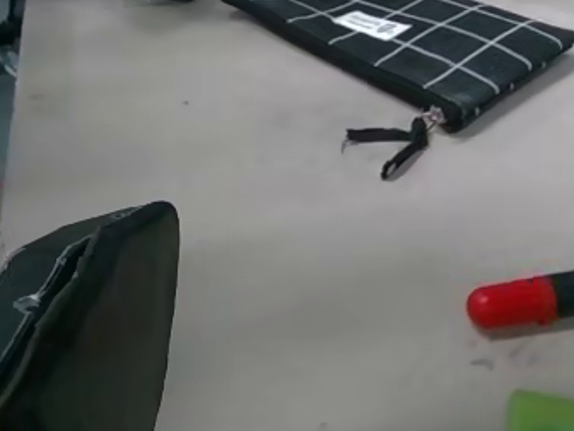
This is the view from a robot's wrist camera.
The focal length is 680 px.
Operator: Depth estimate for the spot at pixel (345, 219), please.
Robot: 0.295 m
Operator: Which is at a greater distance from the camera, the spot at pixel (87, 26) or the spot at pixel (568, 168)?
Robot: The spot at pixel (87, 26)
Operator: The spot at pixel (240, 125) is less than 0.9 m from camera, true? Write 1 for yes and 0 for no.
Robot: 1
